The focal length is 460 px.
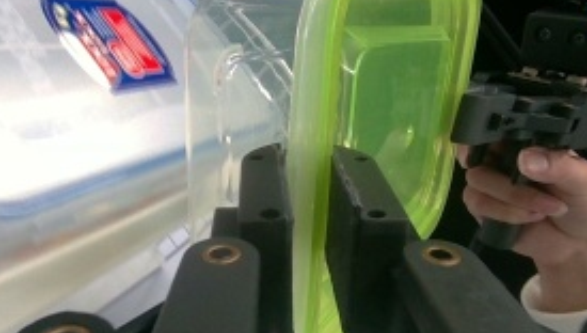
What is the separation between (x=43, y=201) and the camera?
0.444ft

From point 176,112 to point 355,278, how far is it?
14.3 centimetres

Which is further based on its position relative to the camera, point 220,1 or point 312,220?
point 220,1

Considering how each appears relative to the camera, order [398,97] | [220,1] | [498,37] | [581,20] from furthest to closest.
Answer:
[498,37] > [581,20] > [398,97] > [220,1]

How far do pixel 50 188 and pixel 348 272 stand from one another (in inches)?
3.97

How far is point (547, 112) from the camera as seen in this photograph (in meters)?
0.25

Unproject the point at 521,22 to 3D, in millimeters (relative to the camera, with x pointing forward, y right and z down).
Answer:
(1098, 519, -327)

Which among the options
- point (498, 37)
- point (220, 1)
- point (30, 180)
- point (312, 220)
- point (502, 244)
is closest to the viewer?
point (312, 220)

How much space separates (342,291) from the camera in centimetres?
8.9

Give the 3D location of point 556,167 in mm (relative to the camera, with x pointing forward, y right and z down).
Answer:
(264, 146, 1)

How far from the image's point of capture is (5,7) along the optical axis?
6.59 inches

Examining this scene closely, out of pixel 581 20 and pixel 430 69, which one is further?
pixel 581 20

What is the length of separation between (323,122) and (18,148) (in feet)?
0.32

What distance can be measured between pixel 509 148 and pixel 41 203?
260mm

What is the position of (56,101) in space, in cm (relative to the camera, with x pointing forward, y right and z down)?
(15.9, -8.2, -2.3)

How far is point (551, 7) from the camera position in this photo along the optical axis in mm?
294

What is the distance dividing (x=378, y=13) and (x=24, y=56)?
0.13 m

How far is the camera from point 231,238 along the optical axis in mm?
78

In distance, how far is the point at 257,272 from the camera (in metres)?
0.07

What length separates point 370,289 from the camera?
8.4 cm

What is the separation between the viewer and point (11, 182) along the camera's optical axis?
130 millimetres

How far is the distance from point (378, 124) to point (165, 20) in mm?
130

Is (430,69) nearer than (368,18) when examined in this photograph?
No
